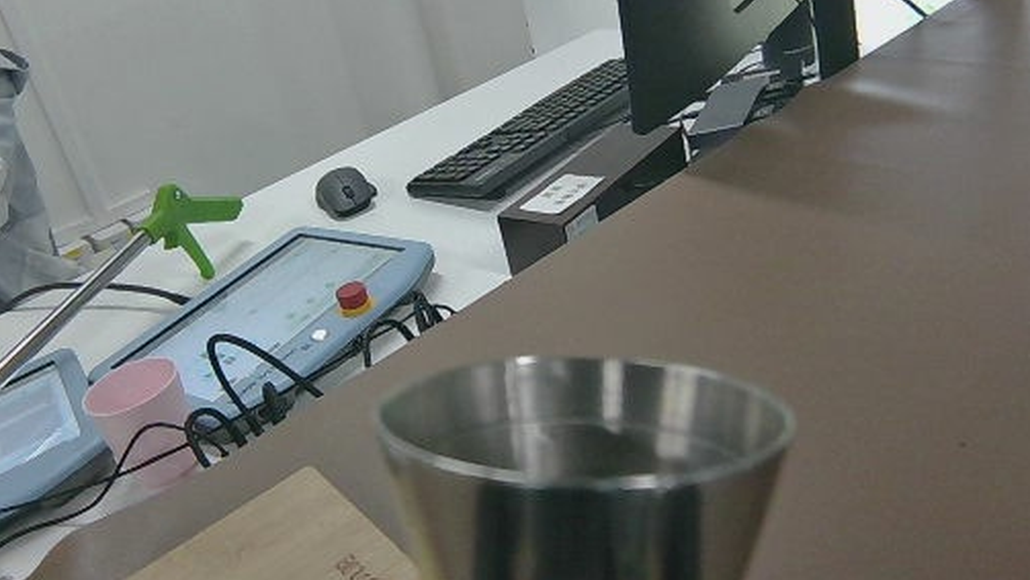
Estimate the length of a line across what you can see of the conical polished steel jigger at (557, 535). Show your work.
Physical size ≈ 3.7 cm
Edges: (412, 535), (758, 535)
Size in the image = 758 − 412 = 346 px
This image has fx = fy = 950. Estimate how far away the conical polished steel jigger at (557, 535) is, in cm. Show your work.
Depth = focal length × physical size ÷ size in the image = 950 × 3.7 ÷ 346 = 10.2 cm
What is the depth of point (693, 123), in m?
1.04
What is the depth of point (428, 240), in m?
1.05
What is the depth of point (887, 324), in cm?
56.8
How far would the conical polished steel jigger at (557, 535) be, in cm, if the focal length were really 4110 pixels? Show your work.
Depth = focal length × physical size ÷ size in the image = 4110 × 3.7 ÷ 346 = 44.0 cm
